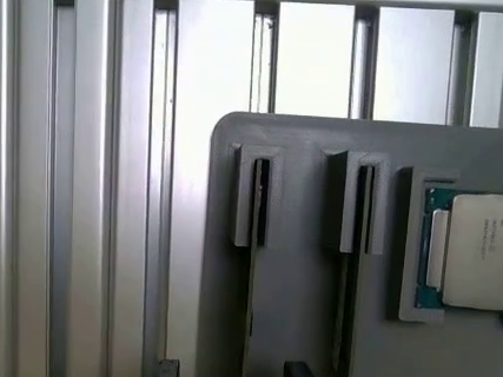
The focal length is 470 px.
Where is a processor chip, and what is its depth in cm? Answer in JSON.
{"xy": [490, 249], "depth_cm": 16.9}
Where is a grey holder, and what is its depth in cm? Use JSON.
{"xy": [302, 295], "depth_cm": 18.4}
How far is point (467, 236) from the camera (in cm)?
16.9
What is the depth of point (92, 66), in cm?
18.2
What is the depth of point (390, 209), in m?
0.18
